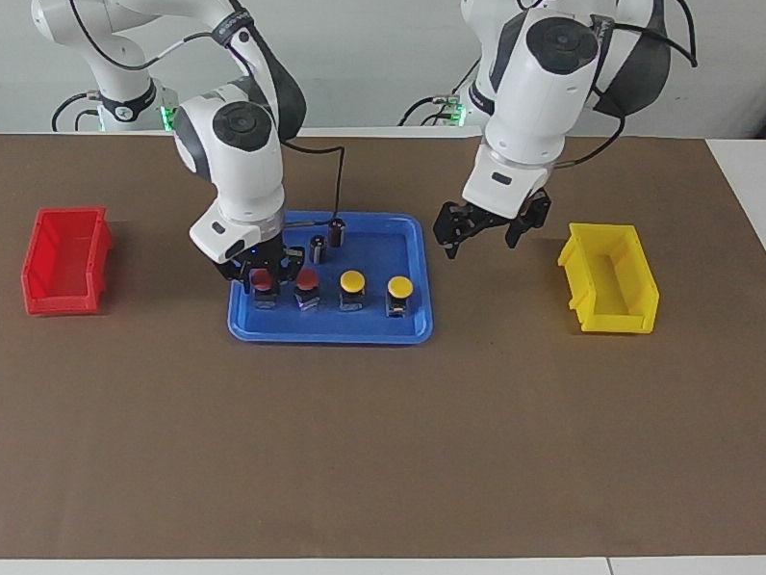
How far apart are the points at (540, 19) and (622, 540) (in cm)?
68.3
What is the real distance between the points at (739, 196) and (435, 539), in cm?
92.7
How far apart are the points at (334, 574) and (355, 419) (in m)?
0.211
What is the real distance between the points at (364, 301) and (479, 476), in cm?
32.0
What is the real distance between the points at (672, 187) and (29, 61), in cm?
176.5
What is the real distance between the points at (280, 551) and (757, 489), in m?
0.684
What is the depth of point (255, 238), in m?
0.777
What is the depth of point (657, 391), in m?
0.925
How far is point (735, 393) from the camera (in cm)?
92.8
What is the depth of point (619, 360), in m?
0.952
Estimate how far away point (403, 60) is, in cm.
185.9
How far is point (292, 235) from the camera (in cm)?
108.7
